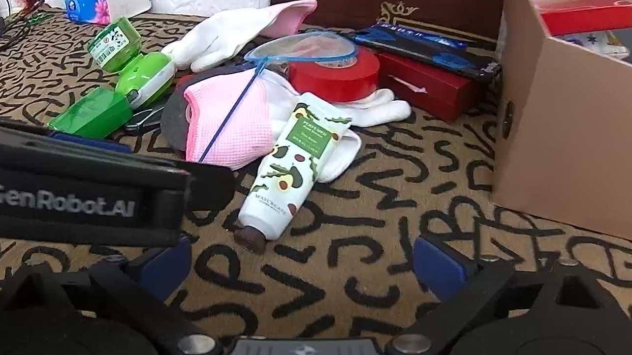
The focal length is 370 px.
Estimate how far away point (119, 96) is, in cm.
27.3
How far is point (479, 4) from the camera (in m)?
0.381
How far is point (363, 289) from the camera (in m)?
0.173
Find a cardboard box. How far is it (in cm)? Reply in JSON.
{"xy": [594, 131], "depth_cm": 15.5}
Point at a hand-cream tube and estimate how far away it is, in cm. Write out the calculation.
Location: (288, 173)
Edges: (262, 160), (310, 189)
Size in pixels = sqrt((310 - 262)^2 + (189 - 160)^2) = 56 px
Physical size ≈ 3.3 cm
Depth = focal length * physical size / size in pixels = 370 * 3.3 / 56 = 21.8 cm
